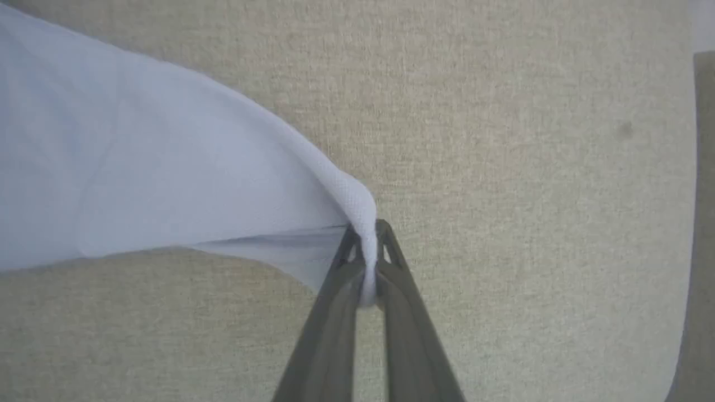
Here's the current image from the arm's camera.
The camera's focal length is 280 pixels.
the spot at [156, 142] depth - 116 millimetres
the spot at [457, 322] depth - 147 millimetres
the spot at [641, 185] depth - 168 millimetres
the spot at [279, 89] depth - 124 millimetres
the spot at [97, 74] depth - 109 millimetres
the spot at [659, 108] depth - 170 millimetres
